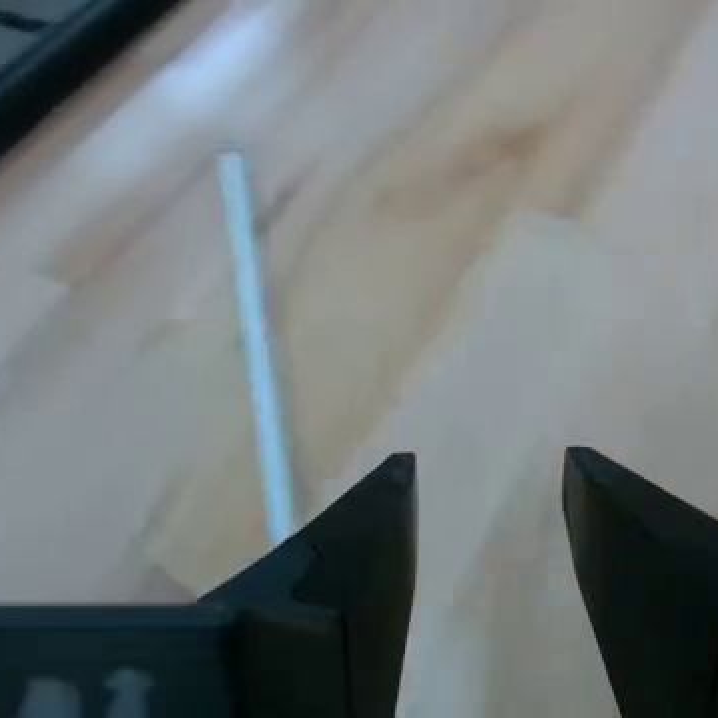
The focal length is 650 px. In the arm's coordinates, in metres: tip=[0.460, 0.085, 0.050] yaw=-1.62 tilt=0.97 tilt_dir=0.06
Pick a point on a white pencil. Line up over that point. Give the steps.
White pencil: pixel (256, 340)
Going straight down, the gripper lands at: (506, 576)
Gap right in the image ≈ -0.074 m
Gap up in the image ≈ 0.078 m
Image right, in the arm's axes = (cos(yaw), sin(yaw)) = (cos(-1.62), sin(-1.62)) = (-0.049, -0.999)
Image up, in the arm's axes = (-sin(yaw), cos(yaw)) = (0.999, -0.049)
Move = gap right * image right + gap up * image up = -0.074 * (-0.049, -0.999) + 0.078 * (0.999, -0.049) = (0.082, 0.070) m
Goal = tip + move = (0.460, 0.085) + (0.082, 0.070) = (0.542, 0.155) m
Distance to move = sqrt(0.082^2 + 0.070^2) = 0.108 m
Lined up before the move (within 0.02 m)? 0.108 >= 0.02, so no
